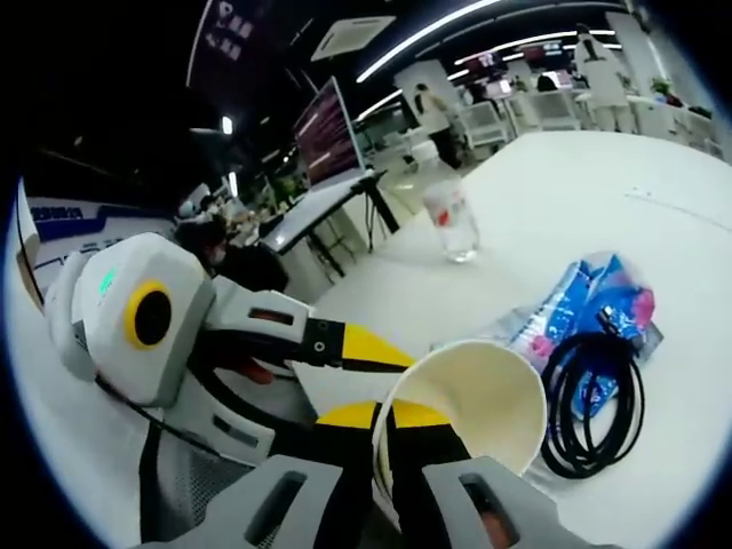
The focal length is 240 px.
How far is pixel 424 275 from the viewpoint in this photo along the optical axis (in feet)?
1.21

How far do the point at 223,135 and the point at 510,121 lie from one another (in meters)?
3.18

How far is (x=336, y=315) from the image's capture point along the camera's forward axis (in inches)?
16.12

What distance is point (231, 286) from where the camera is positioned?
125 mm

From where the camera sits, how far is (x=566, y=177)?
0.37 meters

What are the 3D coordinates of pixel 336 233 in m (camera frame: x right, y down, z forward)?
(-0.318, -0.412, 1.902)

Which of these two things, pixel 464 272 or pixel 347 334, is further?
pixel 464 272

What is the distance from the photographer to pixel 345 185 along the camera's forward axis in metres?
0.49

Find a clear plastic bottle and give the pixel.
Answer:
(452,217)

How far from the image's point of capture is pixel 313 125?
1.720 feet

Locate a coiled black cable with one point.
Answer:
(589, 400)

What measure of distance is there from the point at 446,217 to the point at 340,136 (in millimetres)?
332

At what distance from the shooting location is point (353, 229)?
1.91 meters

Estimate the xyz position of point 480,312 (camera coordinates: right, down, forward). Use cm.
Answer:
(12.1, 3.2, 26.1)

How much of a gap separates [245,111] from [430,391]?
4.71 meters

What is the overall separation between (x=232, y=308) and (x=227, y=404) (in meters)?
0.05

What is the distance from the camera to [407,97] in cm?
331.5

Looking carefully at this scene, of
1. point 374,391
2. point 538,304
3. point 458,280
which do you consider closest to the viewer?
point 538,304

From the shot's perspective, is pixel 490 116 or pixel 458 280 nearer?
pixel 458 280

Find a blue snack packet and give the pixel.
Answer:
(595,297)
